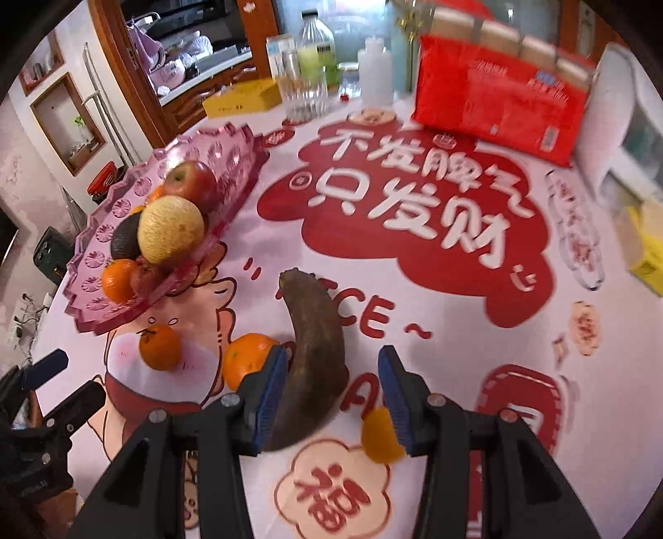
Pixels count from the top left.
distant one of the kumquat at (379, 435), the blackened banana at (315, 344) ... blackened banana
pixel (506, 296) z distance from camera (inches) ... 7.0
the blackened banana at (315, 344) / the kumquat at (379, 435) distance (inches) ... 2.7
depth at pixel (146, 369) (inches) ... 7.2
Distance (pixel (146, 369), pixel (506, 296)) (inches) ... 13.0
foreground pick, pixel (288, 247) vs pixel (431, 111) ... pixel (288, 247)
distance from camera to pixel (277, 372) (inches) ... 4.0
